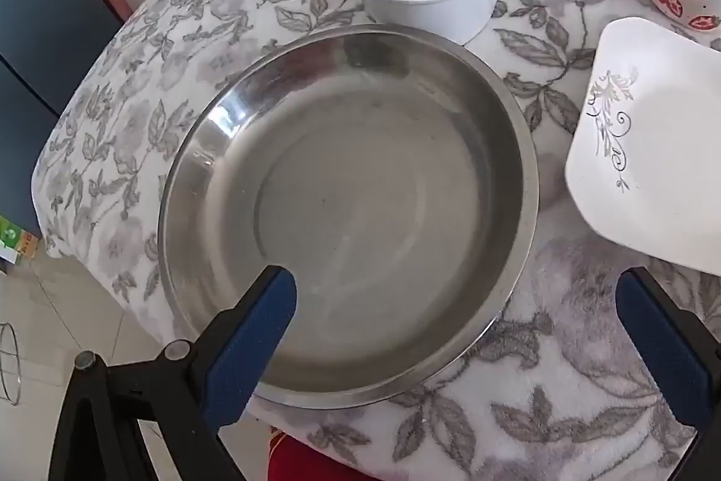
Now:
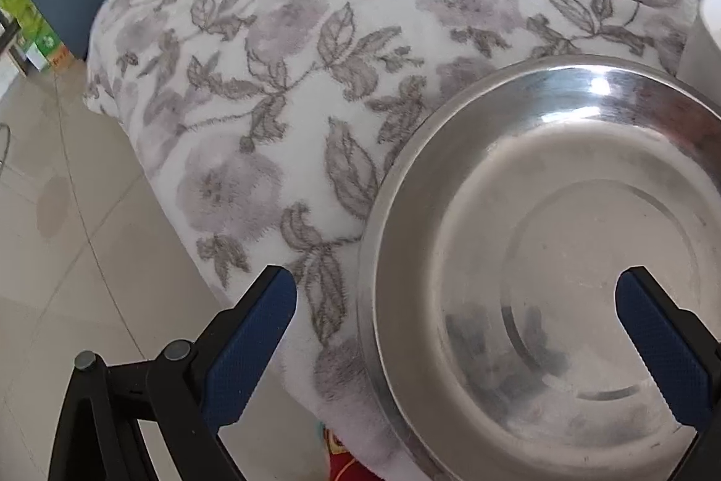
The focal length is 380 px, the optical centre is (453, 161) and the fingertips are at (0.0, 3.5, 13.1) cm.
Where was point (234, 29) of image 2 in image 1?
[106, 151]
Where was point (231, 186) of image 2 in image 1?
[121, 243]
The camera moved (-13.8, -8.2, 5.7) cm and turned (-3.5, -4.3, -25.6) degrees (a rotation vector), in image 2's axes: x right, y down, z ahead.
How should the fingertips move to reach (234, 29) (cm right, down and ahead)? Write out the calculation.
Match in image 1: (106, 151)
Lens distortion: too large to triangulate
Depth by eye ≈ 23.6 cm
Right of the camera ≈ -16.2 cm
Down from the camera ≈ -9.8 cm
From the fingertips = (right, down, depth) - fingertips = (-16.2, -9.8, 23.6) - (0.0, 3.5, 13.1) = (-16.2, -13.3, 10.5) cm
Between the fingers? no
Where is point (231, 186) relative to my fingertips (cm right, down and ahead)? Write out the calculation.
Match in image 1: (121, 243)
Lens distortion: too large to triangulate
Depth by eye ≈ 18.2 cm
Right of the camera ≈ -12.1 cm
Down from the camera ≈ 1.4 cm
From the fingertips = (right, down, depth) - fingertips = (-12.1, 1.4, 18.2) - (0.0, 3.5, 13.1) = (-12.1, -2.1, 5.1) cm
Between the fingers? no
